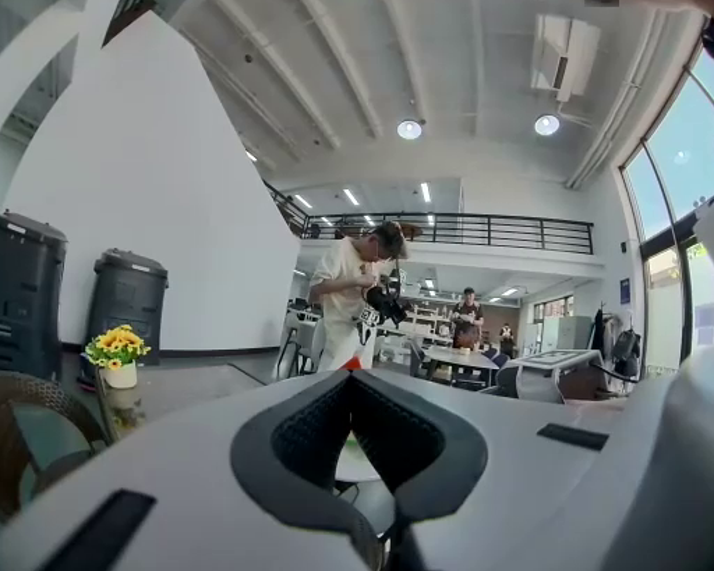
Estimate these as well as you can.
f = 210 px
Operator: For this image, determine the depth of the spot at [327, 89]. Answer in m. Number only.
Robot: 3.91
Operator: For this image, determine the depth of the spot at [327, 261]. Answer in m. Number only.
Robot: 1.20
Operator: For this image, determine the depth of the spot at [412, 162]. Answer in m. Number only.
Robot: 4.98
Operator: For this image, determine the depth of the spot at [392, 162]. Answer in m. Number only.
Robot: 5.16
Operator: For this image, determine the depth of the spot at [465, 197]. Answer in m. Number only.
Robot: 4.65
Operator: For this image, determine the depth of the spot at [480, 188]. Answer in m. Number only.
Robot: 4.50
